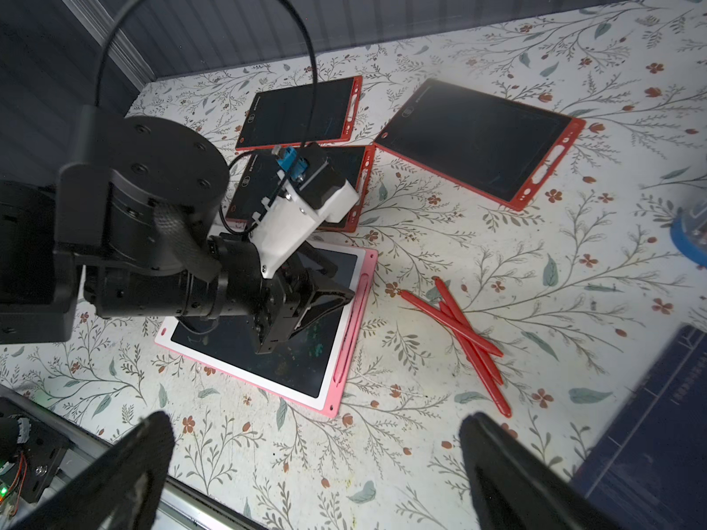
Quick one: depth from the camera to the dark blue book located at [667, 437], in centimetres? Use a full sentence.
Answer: The camera is separated from the dark blue book located at [667, 437] by 25.5 centimeters.
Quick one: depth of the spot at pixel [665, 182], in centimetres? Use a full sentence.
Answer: The camera is separated from the spot at pixel [665, 182] by 34.5 centimeters.
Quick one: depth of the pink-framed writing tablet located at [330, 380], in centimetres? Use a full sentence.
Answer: The camera is separated from the pink-framed writing tablet located at [330, 380] by 32.7 centimeters.
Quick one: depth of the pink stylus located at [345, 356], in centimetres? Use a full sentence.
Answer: The camera is separated from the pink stylus located at [345, 356] by 33.4 centimeters.
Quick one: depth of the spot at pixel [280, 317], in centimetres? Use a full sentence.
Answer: The camera is separated from the spot at pixel [280, 317] by 22.1 centimeters.
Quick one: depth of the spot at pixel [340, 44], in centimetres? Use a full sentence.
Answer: The camera is separated from the spot at pixel [340, 44] by 60.9 centimeters.
